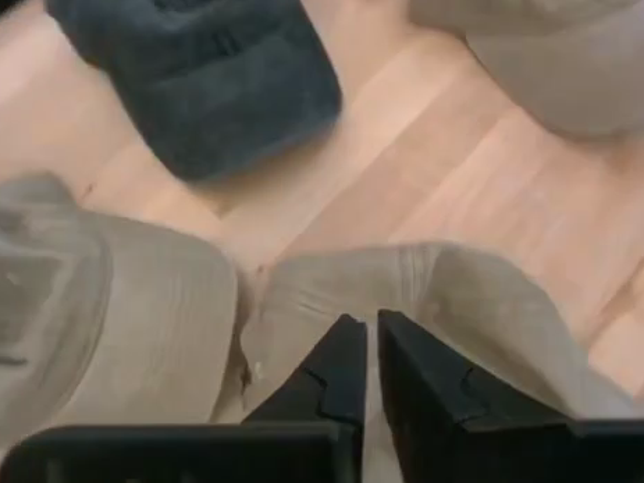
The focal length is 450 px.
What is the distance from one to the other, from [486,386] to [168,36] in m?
0.302

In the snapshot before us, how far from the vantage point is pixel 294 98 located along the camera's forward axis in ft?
1.011

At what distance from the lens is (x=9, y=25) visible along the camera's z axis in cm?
36.0

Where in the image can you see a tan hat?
(488, 316)

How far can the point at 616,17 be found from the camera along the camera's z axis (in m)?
0.315

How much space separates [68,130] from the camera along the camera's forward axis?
34.0 cm

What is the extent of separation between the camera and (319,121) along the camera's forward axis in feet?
1.022

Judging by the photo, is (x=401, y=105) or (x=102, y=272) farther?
(x=401, y=105)

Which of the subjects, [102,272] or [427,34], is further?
[427,34]

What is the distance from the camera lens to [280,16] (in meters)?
0.321

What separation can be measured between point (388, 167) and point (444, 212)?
0.052 metres

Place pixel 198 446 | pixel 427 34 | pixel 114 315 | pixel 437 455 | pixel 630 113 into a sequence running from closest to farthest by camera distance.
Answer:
pixel 198 446, pixel 437 455, pixel 114 315, pixel 630 113, pixel 427 34

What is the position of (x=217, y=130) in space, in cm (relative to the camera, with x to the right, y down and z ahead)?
(-6.9, -7.4, 30.0)

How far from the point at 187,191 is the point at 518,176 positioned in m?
0.245

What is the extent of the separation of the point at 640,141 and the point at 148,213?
376mm

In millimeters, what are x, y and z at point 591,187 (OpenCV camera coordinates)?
(201, -41, 333)

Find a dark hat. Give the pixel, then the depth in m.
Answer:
[198,64], 0.301 m

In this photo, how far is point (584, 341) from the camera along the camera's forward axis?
30.4 cm

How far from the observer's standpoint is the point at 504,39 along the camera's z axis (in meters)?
0.340
